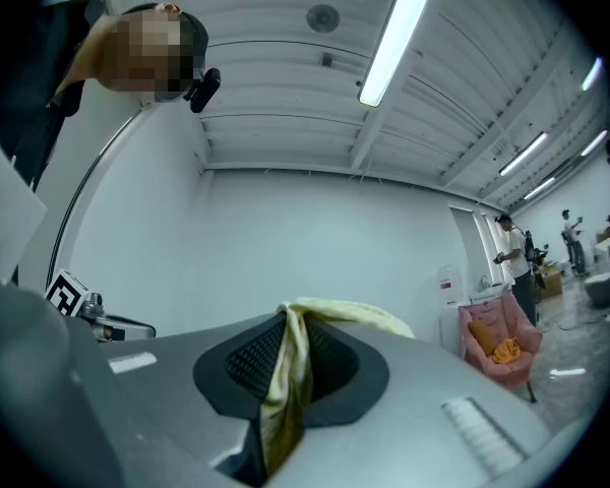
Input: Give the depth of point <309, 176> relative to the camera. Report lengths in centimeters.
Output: 196 centimeters
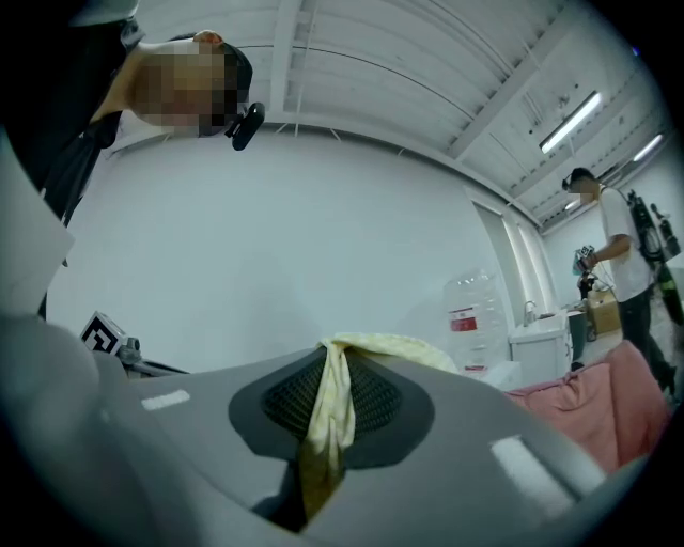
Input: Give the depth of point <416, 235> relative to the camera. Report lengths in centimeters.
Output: 104 centimeters
